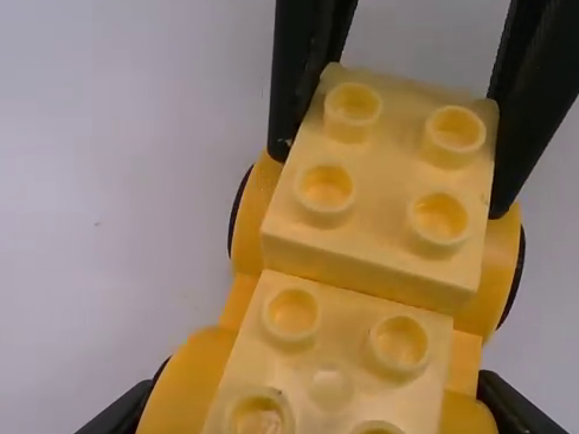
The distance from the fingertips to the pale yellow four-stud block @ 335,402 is 0.036m.
